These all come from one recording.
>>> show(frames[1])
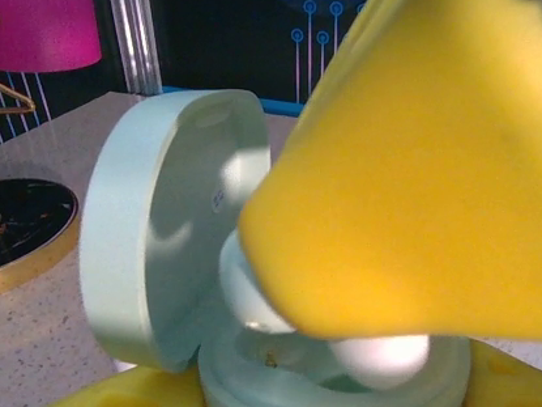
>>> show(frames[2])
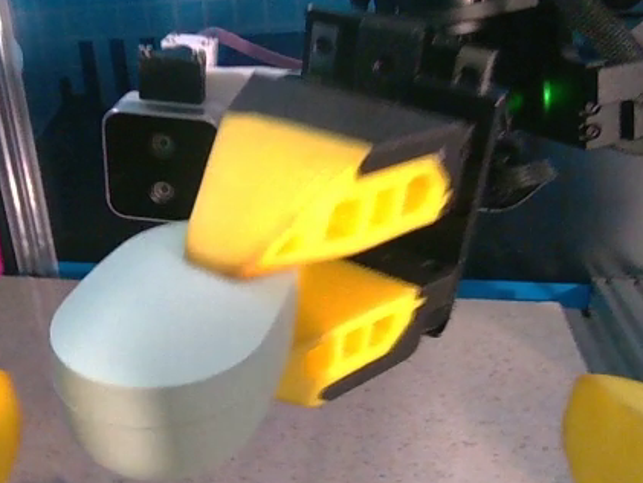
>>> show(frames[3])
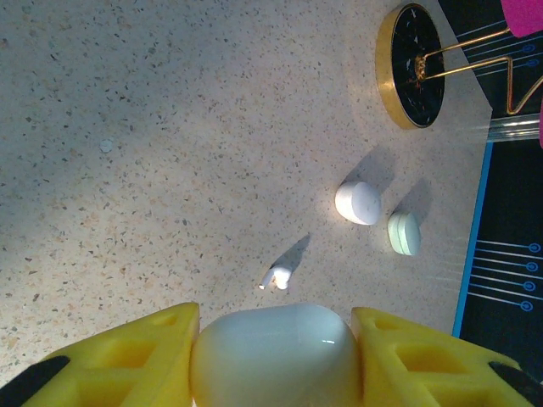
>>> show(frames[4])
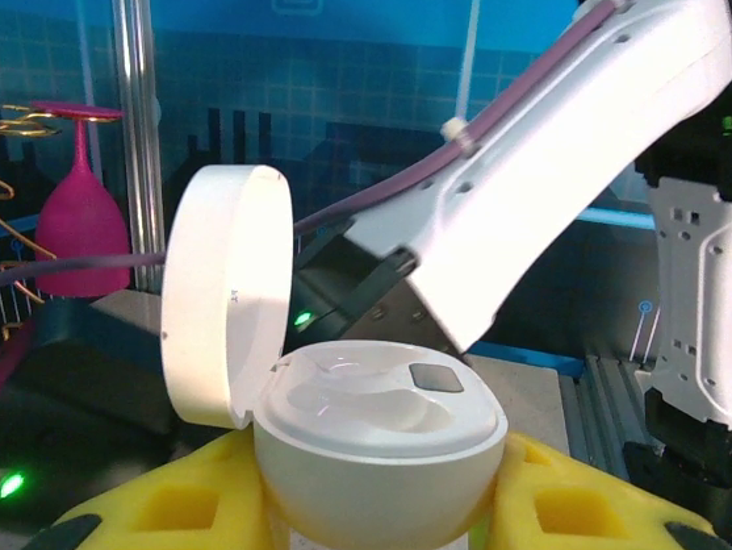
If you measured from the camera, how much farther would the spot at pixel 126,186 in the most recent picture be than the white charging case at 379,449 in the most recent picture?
The spot at pixel 126,186 in the most recent picture is 76.7 cm farther back.

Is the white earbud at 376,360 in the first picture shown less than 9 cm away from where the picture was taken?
Yes.

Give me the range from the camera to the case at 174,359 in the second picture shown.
I'd estimate 9.5 cm.

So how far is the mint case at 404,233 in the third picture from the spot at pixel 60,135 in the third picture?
Estimated: 36.8 cm.

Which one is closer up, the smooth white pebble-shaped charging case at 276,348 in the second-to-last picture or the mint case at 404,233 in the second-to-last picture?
Pretty sure it's the smooth white pebble-shaped charging case.

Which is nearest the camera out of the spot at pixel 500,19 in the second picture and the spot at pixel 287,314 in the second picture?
The spot at pixel 287,314 in the second picture is closer to the camera.

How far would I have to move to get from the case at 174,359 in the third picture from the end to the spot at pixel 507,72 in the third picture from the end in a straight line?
Roughly 21.3 cm in a straight line.

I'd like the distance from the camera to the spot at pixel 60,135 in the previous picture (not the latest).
Its depth is about 18.6 cm.

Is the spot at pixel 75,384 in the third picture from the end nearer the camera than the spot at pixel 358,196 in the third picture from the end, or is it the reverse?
Pretty sure it's the spot at pixel 75,384 in the third picture from the end.

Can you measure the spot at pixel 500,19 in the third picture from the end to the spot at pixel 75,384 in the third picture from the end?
About 21.8 cm.

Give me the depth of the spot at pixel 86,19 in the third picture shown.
I'd say 19.2 cm.

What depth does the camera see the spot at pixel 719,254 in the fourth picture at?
Maybe 29.5 cm.

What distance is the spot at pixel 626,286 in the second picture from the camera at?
Depth: 68.1 cm.

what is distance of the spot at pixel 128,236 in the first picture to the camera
5.8 cm.

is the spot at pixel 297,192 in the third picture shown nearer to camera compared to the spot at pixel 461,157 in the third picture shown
Yes.

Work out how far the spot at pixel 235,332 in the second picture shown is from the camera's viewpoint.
10.3 cm or so.

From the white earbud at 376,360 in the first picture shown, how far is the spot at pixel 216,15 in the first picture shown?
Looks like 72.3 cm.

